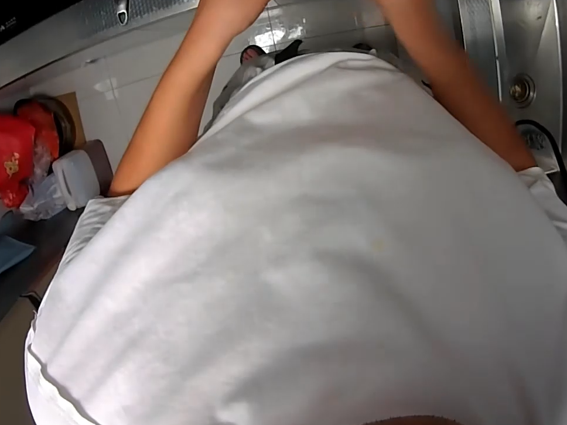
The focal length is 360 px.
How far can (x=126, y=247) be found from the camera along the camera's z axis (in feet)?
0.797

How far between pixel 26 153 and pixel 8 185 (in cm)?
16.3

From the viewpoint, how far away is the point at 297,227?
0.788 ft

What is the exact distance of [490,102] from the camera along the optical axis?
34.8 cm

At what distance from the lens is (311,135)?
29.6cm

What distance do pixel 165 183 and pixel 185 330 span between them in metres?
0.118

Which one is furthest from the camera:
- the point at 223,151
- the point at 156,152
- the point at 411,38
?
the point at 156,152

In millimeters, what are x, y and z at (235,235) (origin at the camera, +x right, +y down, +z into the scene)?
(-32, 16, 240)

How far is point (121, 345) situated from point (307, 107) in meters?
0.267

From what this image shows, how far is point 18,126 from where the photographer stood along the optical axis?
3.986 ft

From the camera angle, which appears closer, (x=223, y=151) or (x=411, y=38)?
(x=223, y=151)

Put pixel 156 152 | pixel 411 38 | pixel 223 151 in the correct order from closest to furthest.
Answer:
pixel 223 151, pixel 411 38, pixel 156 152

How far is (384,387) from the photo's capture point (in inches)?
6.40

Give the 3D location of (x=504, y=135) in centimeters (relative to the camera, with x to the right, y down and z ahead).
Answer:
(25.1, -8.0, 34.9)

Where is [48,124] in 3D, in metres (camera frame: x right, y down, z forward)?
(-1.033, -0.341, 1.299)

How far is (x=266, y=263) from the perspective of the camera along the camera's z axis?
0.227 metres

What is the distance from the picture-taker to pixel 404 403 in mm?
156

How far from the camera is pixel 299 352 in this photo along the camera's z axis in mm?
187

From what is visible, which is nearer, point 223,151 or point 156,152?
point 223,151

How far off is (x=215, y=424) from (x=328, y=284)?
0.106m

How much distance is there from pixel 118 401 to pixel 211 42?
321mm

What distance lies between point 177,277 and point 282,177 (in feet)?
0.343
